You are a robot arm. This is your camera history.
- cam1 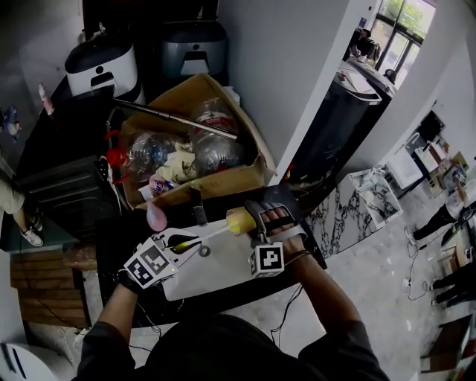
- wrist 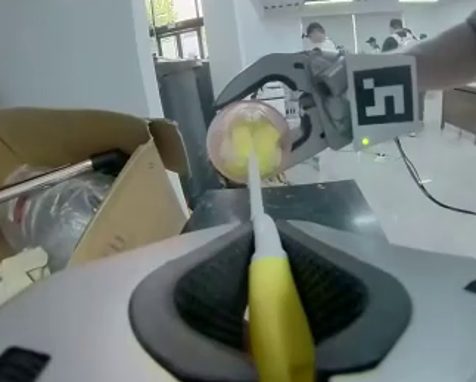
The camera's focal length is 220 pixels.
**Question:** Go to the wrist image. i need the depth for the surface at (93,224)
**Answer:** 0.30 m

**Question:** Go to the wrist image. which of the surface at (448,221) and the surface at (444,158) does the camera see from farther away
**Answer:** the surface at (444,158)

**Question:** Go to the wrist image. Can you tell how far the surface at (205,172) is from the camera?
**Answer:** 1.41 m

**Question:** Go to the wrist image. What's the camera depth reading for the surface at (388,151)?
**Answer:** 2.54 m

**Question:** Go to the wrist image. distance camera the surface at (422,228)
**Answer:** 1.53 m

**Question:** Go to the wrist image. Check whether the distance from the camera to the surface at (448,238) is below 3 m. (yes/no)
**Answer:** yes

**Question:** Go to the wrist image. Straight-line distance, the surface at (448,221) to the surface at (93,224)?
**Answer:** 2.28 m

